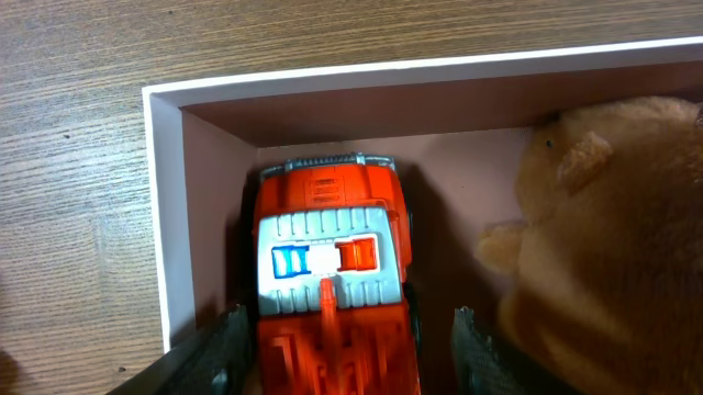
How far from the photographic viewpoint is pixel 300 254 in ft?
0.31

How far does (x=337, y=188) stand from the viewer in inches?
4.14

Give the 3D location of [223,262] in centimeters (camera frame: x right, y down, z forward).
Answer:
(-3.9, 1.9, 10.7)

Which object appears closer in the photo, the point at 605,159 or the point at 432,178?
the point at 605,159

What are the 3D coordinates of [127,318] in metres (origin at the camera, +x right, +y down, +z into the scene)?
(-0.110, 0.059, 0.172)

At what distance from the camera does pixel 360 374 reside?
3.54 inches

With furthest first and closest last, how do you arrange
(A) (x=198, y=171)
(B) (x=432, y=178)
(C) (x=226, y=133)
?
(B) (x=432, y=178)
(C) (x=226, y=133)
(A) (x=198, y=171)

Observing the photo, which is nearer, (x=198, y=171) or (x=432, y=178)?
(x=198, y=171)

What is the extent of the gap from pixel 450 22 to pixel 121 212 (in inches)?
7.26

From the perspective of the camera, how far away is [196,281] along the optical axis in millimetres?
90

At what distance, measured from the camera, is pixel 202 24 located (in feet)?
0.56

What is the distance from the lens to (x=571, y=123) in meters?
0.13

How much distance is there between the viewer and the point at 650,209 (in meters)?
0.10

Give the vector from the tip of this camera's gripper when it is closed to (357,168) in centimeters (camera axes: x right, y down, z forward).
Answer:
(0.2, -4.3, 1.5)

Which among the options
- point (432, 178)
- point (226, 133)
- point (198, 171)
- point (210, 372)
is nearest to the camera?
point (210, 372)

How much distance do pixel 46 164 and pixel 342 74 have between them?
0.569ft

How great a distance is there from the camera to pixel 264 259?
9.7 centimetres

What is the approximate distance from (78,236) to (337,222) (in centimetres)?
15.1

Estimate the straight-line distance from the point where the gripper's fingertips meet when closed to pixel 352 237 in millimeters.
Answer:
23

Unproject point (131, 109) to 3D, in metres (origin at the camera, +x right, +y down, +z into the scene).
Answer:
(-0.108, -0.044, 0.172)

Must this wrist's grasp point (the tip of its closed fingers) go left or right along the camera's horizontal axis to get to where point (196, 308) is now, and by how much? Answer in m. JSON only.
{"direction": "left", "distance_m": 0.038}

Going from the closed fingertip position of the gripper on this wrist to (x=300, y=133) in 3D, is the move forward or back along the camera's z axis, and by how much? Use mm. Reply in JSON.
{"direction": "forward", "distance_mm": 42}

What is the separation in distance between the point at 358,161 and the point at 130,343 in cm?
15.0

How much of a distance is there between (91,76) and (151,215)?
0.245 ft

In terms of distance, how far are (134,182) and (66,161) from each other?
36mm

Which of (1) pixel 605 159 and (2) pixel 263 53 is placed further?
(2) pixel 263 53

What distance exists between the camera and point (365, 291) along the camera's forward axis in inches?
3.67
